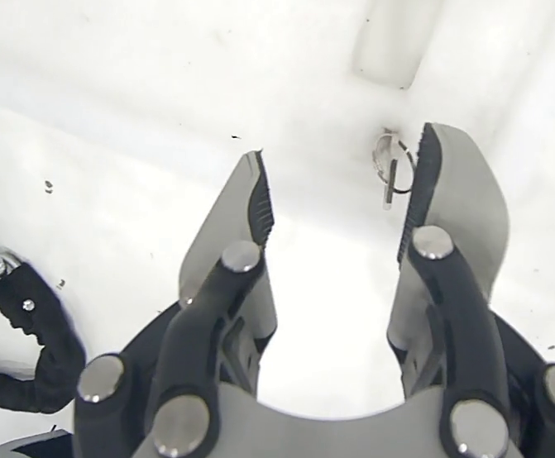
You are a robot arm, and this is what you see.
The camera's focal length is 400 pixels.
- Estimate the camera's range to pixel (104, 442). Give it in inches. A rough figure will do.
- 3 in
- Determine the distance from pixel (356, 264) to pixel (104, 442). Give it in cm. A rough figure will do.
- 16 cm
